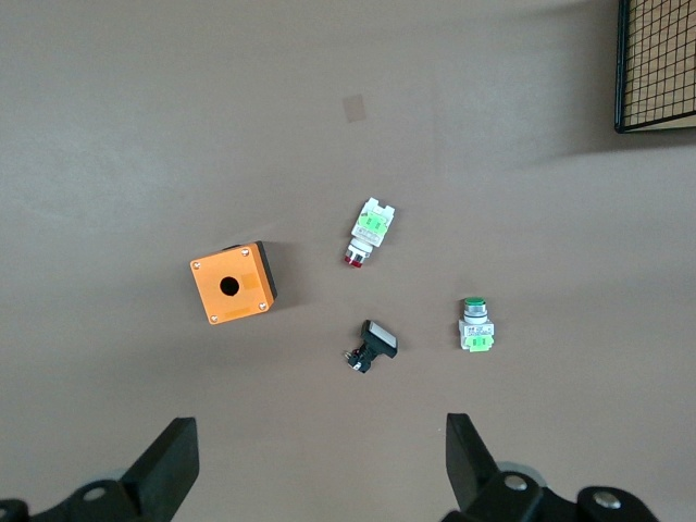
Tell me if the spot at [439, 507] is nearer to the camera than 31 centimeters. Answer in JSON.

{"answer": false}

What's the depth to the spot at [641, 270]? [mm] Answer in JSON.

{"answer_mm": 536}

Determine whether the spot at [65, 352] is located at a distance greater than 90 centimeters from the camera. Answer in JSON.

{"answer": false}

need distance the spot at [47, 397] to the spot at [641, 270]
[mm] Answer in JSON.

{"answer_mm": 801}

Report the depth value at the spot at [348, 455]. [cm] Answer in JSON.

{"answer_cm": 58.1}

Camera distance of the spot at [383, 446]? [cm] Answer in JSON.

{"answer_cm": 57.9}

